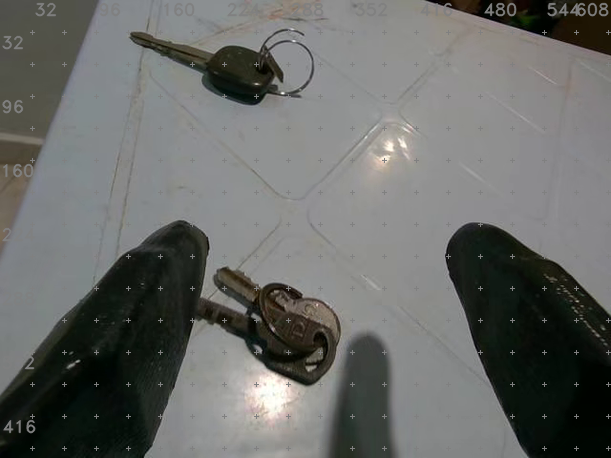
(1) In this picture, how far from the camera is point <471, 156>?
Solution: 238 millimeters
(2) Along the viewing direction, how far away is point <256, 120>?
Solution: 190 millimeters
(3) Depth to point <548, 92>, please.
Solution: 360 millimeters
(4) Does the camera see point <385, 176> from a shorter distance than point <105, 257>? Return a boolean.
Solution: false
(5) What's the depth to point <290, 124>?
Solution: 197 millimeters
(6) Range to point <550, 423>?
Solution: 65 millimeters
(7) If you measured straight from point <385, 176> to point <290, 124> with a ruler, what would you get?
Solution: 55 millimeters
